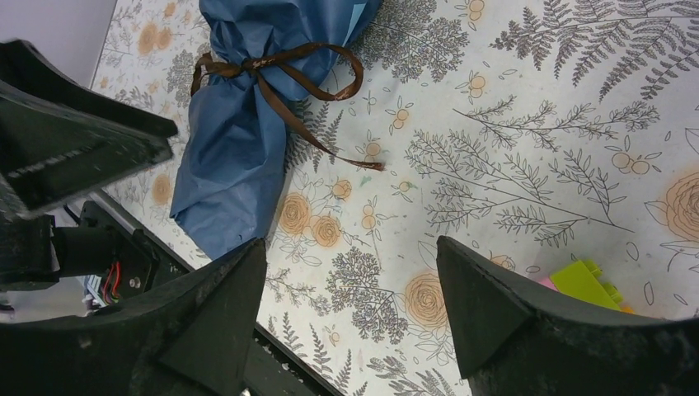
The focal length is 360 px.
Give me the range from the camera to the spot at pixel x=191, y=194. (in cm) Approximately 30.3 centimetres.
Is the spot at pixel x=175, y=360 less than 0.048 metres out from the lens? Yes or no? no
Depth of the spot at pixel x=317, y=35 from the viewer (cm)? The spot at pixel x=317, y=35 sits about 26.1 centimetres away.
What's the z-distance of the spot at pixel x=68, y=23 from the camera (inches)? Around 23.1 inches.
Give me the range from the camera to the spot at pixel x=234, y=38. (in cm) It's roughly 29.8 centimetres from the lens.
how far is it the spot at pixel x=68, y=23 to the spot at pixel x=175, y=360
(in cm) About 74.9 centimetres apart.
